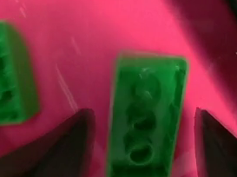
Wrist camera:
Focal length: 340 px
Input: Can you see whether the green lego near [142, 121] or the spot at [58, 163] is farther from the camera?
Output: Probably the green lego near [142, 121].
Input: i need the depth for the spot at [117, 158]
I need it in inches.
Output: That's 5.9 in.
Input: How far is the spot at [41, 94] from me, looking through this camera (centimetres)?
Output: Approximately 18.0 cm.
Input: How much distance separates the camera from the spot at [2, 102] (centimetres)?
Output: It's roughly 16.9 cm from the lens.
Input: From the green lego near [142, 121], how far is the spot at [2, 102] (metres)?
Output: Somewhere around 0.070 m.
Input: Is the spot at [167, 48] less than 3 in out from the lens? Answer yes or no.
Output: no
